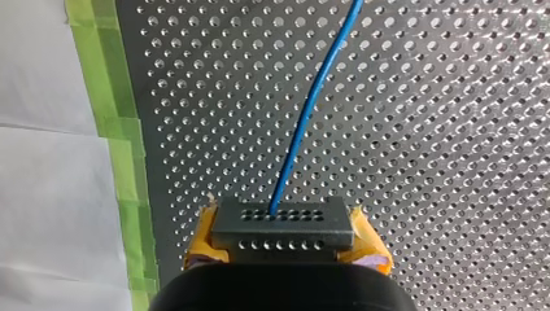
Which of point (422, 26) and the white sheet is at the greater distance from the camera? the white sheet
